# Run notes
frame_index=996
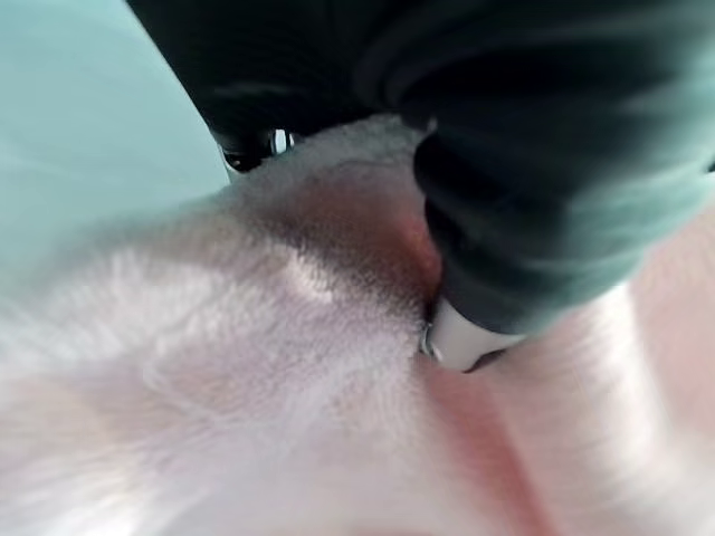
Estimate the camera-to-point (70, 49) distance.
6.7 inches
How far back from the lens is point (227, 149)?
5.0 inches
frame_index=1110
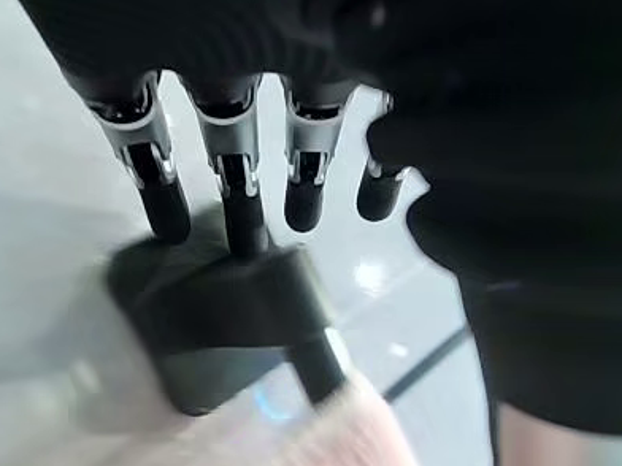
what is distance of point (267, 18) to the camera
3.0 inches
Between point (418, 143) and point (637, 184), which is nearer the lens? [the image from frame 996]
point (637, 184)
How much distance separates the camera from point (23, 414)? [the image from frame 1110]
6.2 inches
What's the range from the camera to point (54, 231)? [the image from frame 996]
6.9 inches
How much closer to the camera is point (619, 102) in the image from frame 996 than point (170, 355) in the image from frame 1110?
5.6 inches
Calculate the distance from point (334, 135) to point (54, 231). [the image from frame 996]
6.2 inches
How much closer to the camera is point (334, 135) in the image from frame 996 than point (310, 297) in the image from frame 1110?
2.0 inches
